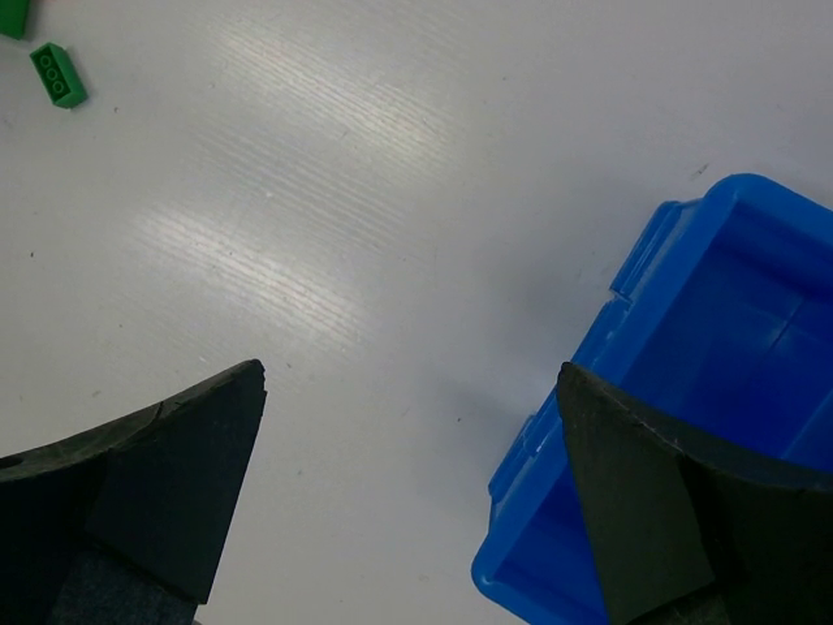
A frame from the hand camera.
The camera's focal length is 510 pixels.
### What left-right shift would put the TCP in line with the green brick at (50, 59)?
Looks like 21 cm left.

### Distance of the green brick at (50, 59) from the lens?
Maybe 29 cm.

